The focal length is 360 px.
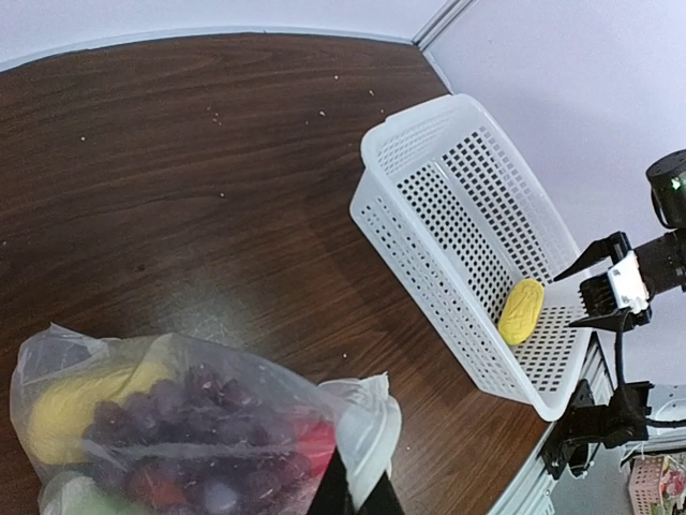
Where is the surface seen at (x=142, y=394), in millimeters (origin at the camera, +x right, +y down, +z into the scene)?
(-149, 89, 216)

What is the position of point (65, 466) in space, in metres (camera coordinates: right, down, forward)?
(-0.190, 0.131, 0.162)

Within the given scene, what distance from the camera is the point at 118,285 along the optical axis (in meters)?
0.25

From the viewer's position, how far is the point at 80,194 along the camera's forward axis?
249 mm

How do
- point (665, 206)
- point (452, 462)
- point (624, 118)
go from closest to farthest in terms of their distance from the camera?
point (665, 206) < point (452, 462) < point (624, 118)

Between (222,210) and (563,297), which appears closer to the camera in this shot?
(222,210)

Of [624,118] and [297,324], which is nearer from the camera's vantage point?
[297,324]

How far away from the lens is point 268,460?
0.745 feet

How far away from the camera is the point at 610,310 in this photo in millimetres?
260

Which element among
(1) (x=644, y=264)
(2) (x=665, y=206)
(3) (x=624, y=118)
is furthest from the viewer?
(3) (x=624, y=118)

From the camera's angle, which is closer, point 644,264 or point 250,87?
point 644,264

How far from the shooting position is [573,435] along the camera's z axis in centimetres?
45.1

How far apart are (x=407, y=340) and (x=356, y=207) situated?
0.15m

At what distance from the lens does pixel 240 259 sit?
12.28 inches

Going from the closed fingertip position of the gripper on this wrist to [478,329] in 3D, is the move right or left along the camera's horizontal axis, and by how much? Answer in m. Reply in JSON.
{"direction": "right", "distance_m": 0.113}

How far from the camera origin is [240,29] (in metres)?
0.41

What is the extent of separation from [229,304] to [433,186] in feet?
1.04

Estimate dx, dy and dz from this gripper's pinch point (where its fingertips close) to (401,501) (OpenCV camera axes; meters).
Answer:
(0.048, 0.180, 0.216)

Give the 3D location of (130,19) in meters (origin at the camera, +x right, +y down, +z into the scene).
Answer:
(-0.264, -0.296, 0.303)

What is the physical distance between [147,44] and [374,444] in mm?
466

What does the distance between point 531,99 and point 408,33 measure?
0.894ft

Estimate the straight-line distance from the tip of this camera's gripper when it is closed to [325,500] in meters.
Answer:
0.03

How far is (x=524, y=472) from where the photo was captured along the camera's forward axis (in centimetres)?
40.8

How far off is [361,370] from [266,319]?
0.10 meters

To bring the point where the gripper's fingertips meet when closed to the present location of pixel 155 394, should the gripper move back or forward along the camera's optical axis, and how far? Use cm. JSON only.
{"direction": "forward", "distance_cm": 12.8}

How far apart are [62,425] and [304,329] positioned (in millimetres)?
219

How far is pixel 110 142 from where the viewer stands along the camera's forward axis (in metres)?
0.28
